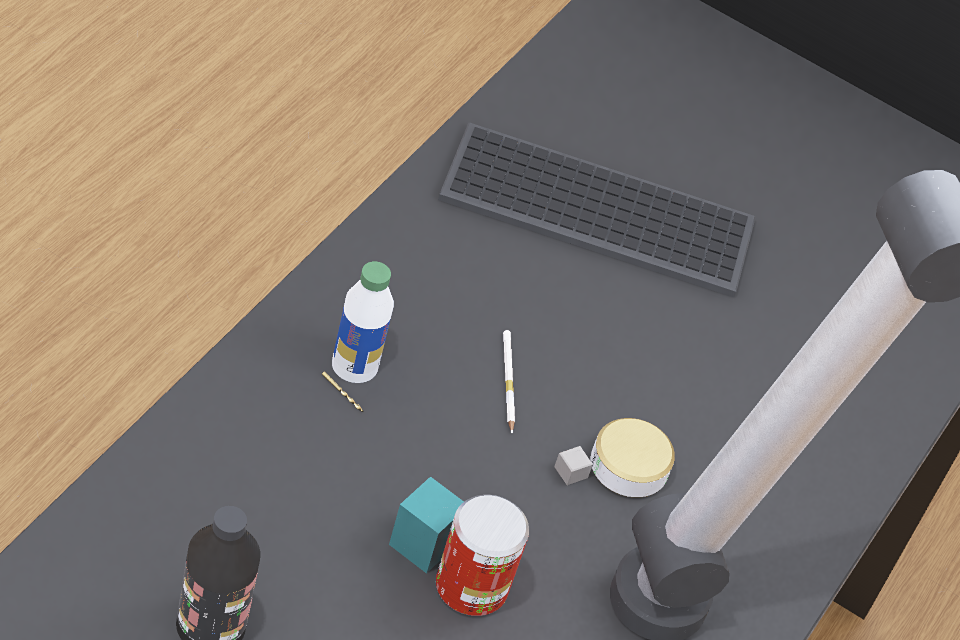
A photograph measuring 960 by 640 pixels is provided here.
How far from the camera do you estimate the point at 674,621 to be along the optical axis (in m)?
2.255

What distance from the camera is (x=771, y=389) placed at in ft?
6.853

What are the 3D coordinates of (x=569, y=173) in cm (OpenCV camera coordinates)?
(10.5, -17.2, 267.1)

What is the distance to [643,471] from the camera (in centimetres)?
237.3

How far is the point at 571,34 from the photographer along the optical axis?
286.1 centimetres

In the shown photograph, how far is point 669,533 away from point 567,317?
0.404 m

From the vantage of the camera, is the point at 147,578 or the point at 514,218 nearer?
the point at 147,578

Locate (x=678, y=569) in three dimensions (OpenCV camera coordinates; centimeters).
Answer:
(19.1, 24.0, 218.8)

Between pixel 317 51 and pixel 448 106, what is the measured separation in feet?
0.848

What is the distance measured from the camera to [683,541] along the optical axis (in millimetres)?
2197

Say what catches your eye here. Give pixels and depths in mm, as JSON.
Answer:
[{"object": "block", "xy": [425, 524], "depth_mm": 2234}, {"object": "pencil", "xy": [509, 379], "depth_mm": 2458}]

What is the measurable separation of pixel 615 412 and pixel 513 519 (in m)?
0.299

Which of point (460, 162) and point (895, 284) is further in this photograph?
point (460, 162)

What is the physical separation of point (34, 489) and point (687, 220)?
1.196 meters

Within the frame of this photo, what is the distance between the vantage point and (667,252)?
2.616m

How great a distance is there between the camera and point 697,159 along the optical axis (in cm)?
275.4

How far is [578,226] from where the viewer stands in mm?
2617

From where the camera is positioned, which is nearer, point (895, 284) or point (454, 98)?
point (895, 284)
